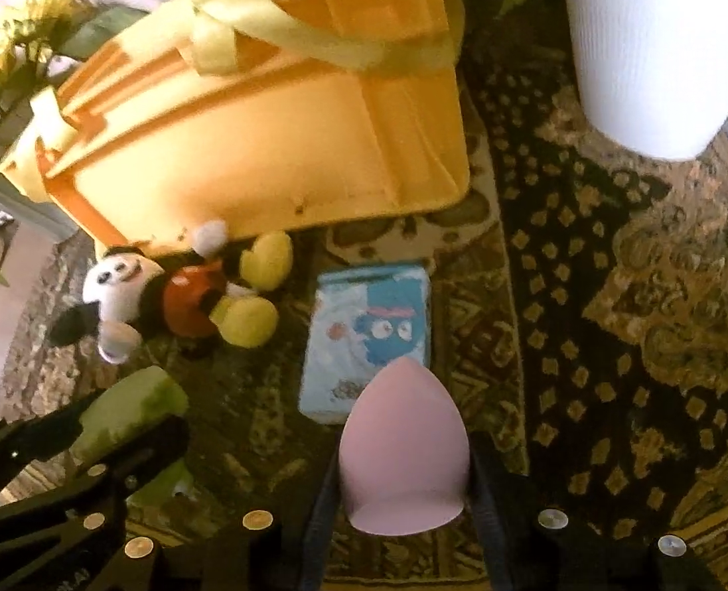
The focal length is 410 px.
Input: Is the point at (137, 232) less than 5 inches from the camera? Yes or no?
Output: No
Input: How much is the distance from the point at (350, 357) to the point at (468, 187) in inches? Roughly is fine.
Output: 5
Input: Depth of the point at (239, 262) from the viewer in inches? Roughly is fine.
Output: 9
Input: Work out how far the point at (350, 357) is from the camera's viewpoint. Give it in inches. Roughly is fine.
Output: 7
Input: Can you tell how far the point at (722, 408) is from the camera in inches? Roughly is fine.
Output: 5
